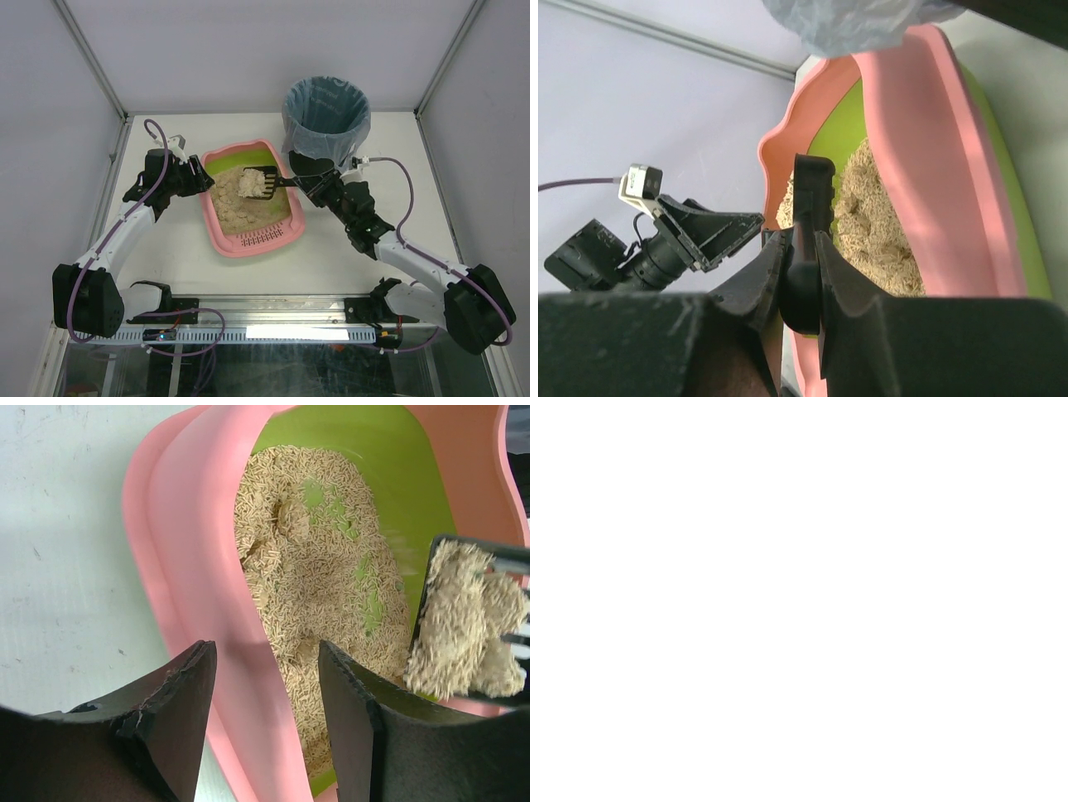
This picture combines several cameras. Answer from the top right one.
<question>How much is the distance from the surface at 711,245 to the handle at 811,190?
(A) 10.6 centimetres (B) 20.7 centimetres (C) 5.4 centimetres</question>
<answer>(B)</answer>
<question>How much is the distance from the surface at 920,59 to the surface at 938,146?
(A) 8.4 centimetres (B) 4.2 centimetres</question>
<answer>(A)</answer>
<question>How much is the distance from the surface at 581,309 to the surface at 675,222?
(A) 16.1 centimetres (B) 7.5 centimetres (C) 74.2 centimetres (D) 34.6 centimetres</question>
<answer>(D)</answer>
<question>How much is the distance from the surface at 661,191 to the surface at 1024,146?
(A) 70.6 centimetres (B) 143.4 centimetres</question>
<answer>(A)</answer>
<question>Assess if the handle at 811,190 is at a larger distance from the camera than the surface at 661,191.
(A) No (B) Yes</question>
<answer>(A)</answer>
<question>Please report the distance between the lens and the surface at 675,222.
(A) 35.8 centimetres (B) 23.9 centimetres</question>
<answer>(A)</answer>
